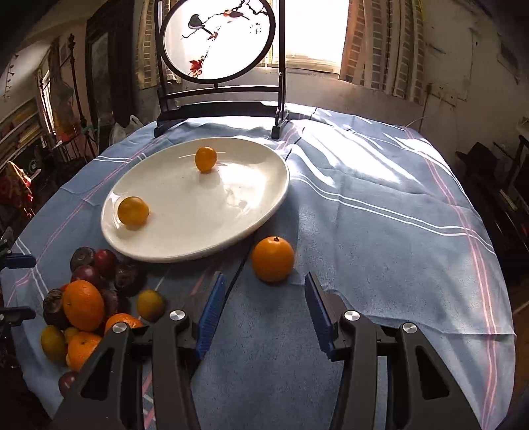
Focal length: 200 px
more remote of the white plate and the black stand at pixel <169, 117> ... black stand
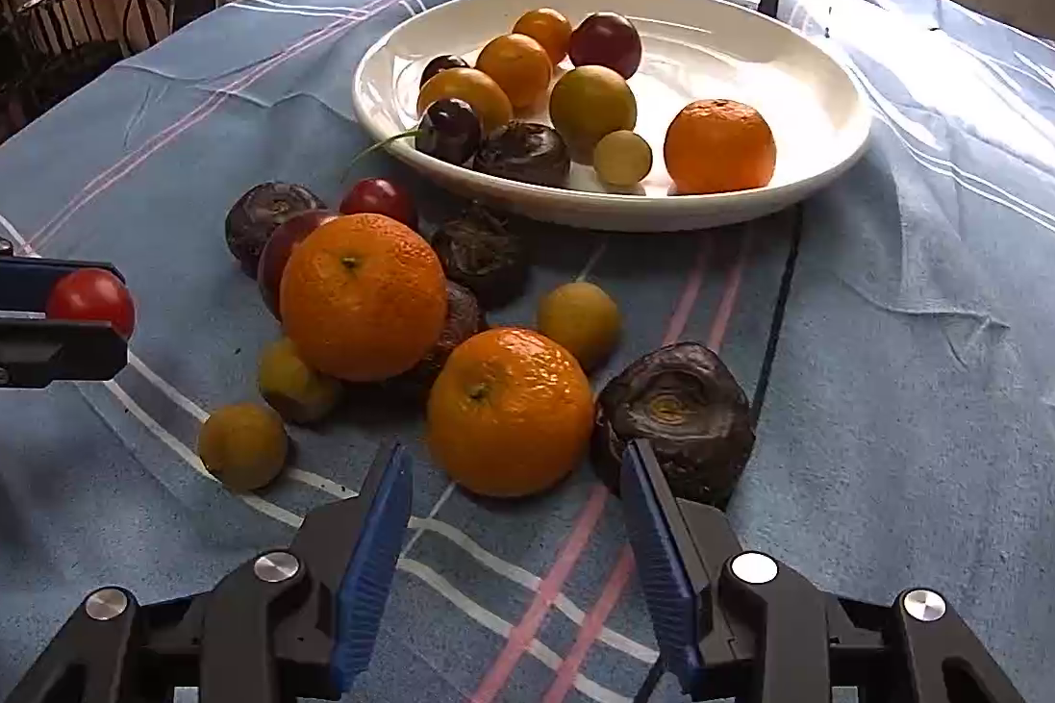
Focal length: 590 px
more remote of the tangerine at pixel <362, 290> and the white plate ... white plate
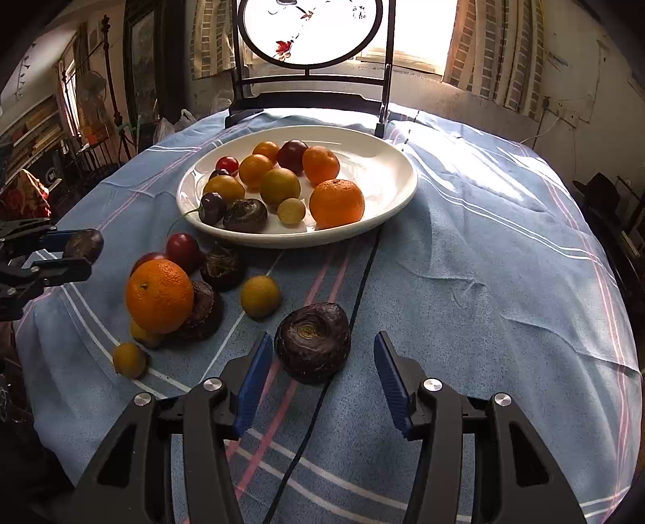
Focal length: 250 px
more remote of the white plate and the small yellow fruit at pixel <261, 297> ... white plate
